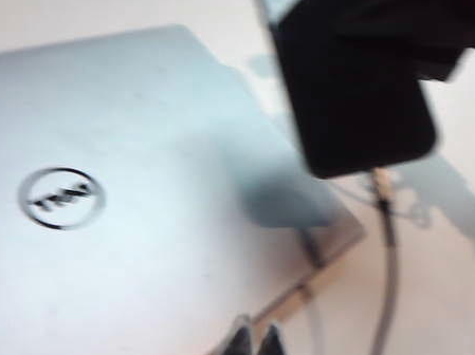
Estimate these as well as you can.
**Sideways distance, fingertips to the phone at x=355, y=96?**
3.7 cm right

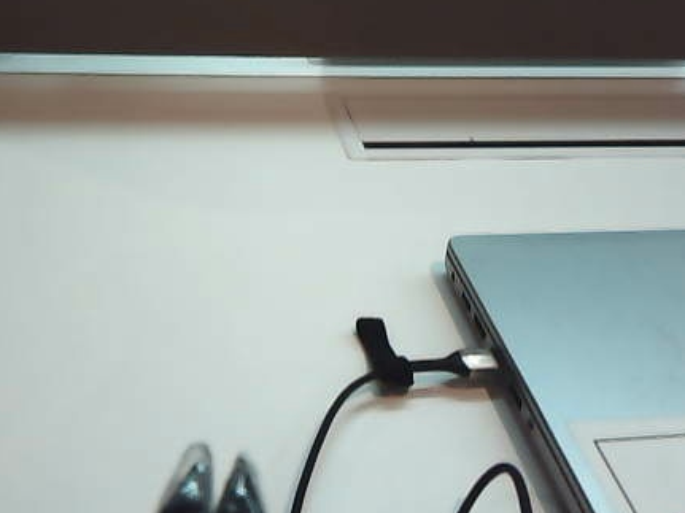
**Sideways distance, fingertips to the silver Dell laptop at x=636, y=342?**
16.4 cm right

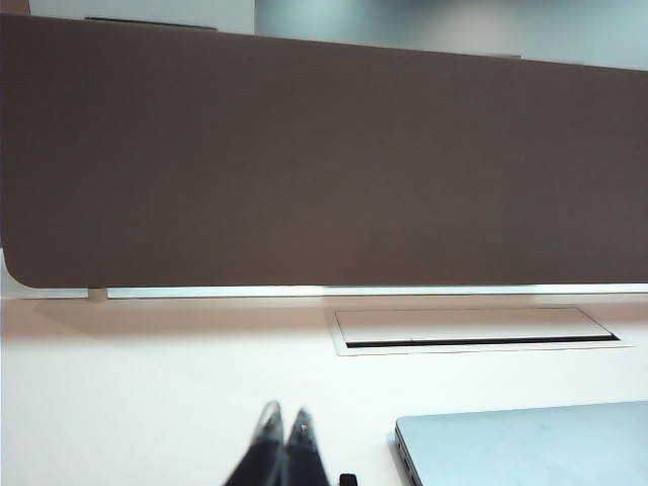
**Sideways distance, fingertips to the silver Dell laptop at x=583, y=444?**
22.4 cm right

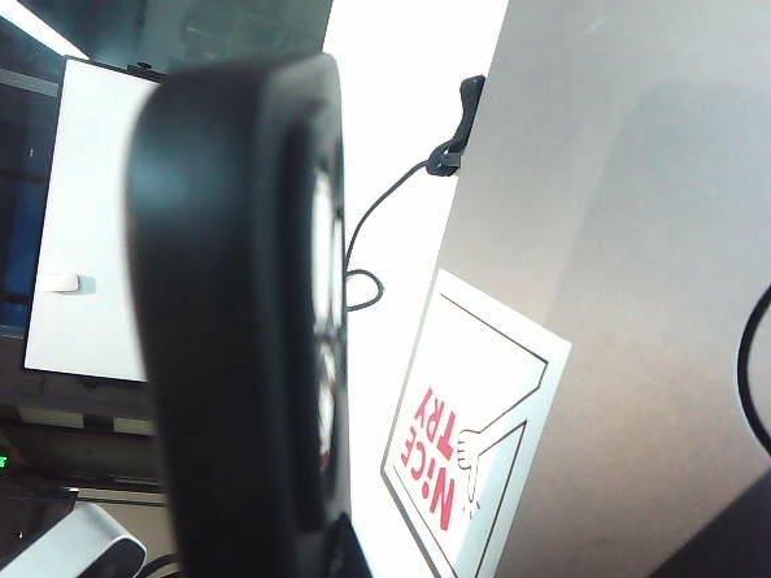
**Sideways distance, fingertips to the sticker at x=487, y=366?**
4.7 cm right

